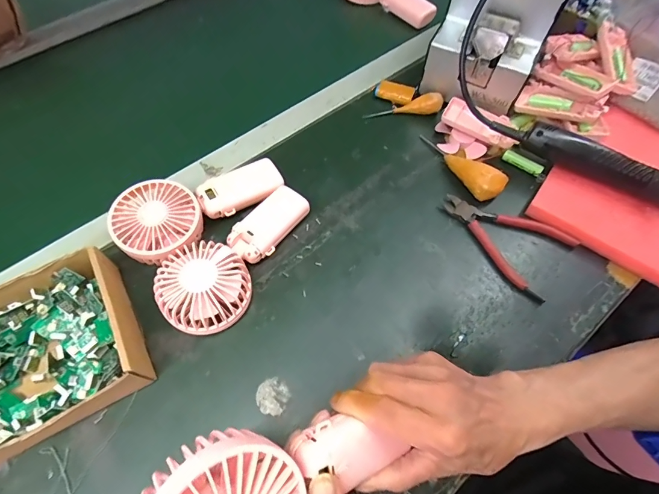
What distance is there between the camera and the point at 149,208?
378mm

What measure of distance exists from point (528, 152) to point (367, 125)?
0.202 metres

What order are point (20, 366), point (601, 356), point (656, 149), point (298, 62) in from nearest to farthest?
point (601, 356) → point (20, 366) → point (656, 149) → point (298, 62)

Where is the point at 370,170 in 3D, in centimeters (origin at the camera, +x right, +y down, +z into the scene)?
(5.2, -9.8, 46.9)

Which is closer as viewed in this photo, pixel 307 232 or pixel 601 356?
pixel 601 356

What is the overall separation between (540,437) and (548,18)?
17.44 inches

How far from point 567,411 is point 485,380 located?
0.202 ft

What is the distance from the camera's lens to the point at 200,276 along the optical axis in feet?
1.127

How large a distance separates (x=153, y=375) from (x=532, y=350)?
362 millimetres

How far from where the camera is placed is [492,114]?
0.472m

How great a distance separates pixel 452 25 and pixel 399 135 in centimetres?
14.7

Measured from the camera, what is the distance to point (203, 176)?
1.497ft

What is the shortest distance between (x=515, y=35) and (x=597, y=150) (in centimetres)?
16.3

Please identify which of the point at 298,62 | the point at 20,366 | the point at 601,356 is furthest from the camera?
the point at 298,62

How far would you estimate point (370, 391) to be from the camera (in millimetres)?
261

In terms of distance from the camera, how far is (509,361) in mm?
359

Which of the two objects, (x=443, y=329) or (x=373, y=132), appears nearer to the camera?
(x=443, y=329)

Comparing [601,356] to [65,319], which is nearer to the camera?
[601,356]

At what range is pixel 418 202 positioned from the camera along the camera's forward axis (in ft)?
1.464

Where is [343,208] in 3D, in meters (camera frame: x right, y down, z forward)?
(0.016, -0.046, 0.440)

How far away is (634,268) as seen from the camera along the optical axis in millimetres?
398

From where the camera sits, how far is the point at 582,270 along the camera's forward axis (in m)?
0.399

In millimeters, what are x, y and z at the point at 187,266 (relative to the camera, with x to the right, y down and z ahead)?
(-134, 19, 349)
